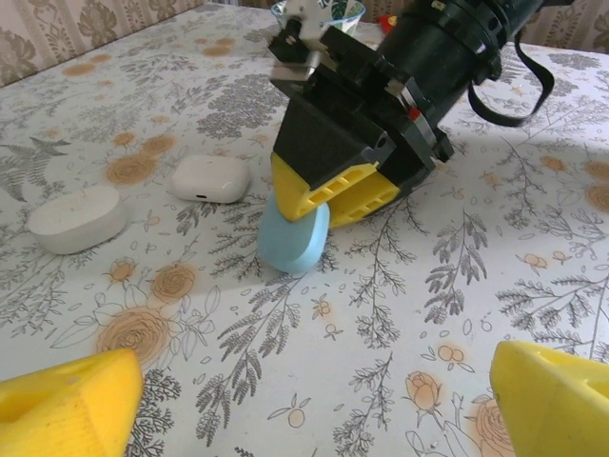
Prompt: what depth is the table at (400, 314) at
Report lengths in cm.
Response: It's roughly 22.0 cm from the lens.

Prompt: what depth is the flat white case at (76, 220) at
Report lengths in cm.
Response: It's roughly 24.4 cm from the lens.

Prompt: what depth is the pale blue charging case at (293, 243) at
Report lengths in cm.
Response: It's roughly 22.2 cm from the lens.

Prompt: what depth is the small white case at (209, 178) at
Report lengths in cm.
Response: It's roughly 28.4 cm from the lens.

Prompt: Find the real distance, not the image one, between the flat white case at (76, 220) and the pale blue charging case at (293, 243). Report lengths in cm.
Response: Roughly 14.7 cm.

